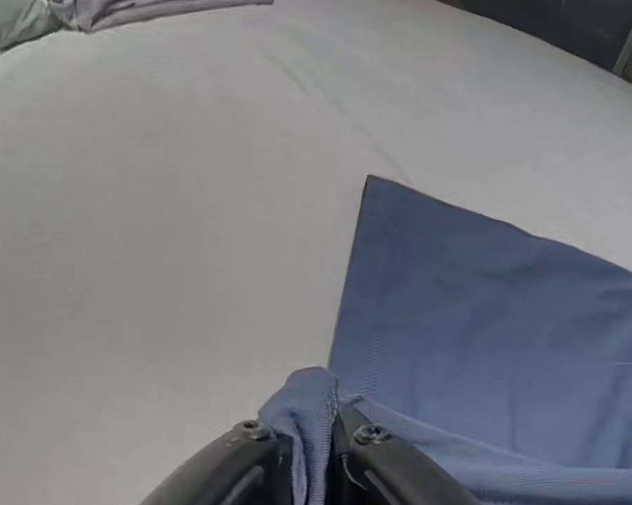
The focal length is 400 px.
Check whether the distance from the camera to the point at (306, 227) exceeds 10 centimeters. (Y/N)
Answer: Y
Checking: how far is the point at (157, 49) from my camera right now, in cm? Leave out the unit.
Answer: 35.9
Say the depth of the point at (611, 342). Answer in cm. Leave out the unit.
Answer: 18.2
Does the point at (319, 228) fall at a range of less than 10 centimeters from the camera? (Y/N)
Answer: N
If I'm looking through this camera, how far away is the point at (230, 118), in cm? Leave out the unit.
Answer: 27.9
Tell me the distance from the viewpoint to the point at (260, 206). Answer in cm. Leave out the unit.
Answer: 21.8
